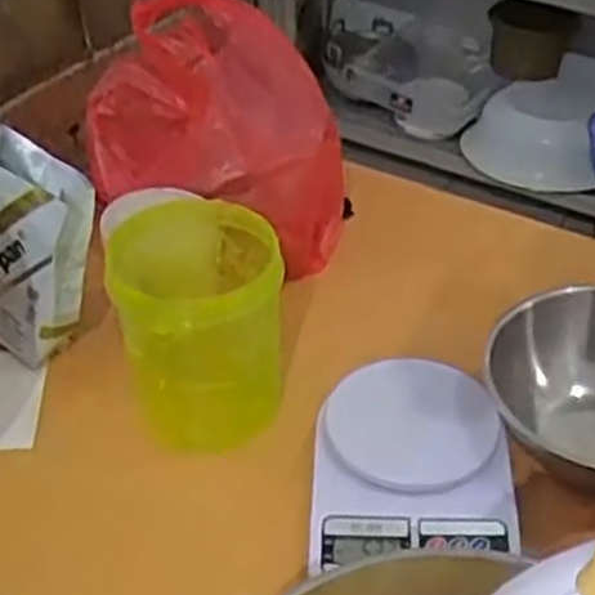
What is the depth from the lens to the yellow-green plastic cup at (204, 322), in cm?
68.9
